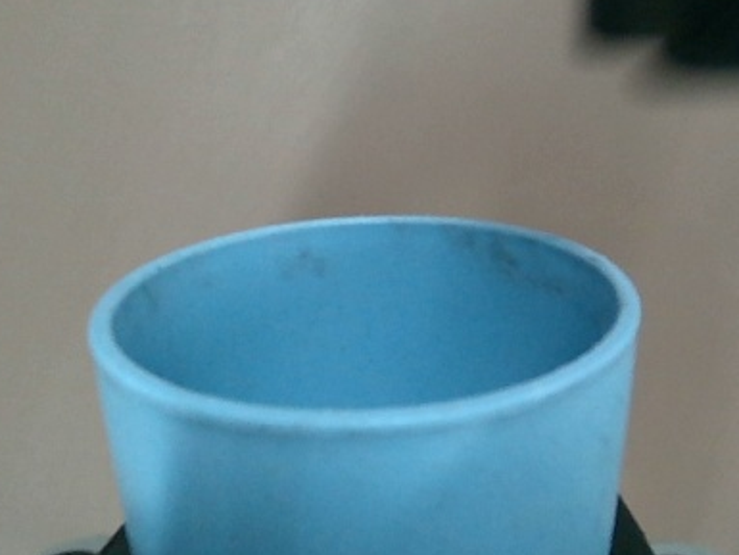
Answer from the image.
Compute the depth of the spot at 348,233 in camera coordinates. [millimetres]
140 mm

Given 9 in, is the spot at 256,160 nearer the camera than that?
No

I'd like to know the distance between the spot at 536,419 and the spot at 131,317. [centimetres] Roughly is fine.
6 cm

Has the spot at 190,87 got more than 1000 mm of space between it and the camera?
No

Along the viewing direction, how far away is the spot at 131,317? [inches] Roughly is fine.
5 in

